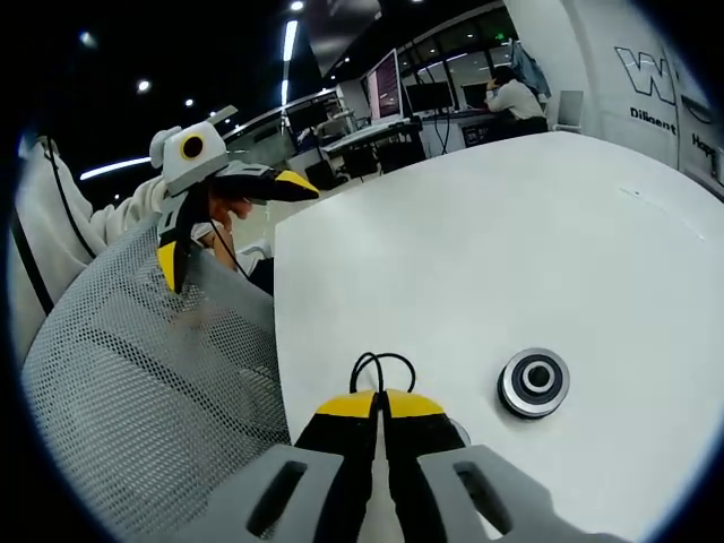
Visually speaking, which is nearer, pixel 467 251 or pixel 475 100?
pixel 467 251

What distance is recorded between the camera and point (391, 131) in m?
0.625

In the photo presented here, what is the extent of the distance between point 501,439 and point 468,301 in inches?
4.36

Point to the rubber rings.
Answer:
(384,369)

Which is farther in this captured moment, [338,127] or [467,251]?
[338,127]

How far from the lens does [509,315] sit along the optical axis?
0.157 meters

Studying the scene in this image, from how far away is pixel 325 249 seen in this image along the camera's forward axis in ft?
1.081

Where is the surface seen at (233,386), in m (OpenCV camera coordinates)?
(-0.119, 0.093, 0.166)

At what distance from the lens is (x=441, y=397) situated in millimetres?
130

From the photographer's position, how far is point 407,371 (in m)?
0.152

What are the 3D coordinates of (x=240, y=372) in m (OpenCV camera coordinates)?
(-0.119, 0.086, 0.182)

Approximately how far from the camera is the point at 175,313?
152mm

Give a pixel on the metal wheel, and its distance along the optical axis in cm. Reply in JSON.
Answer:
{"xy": [535, 382], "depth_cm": 9.7}

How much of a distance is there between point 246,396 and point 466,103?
376.9 cm

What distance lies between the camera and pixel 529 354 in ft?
0.362

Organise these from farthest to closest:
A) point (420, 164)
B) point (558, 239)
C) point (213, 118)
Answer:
point (213, 118) > point (420, 164) > point (558, 239)

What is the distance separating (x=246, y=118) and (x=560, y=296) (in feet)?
18.583

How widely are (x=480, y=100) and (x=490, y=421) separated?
135.43 inches

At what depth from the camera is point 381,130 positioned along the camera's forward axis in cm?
60.5
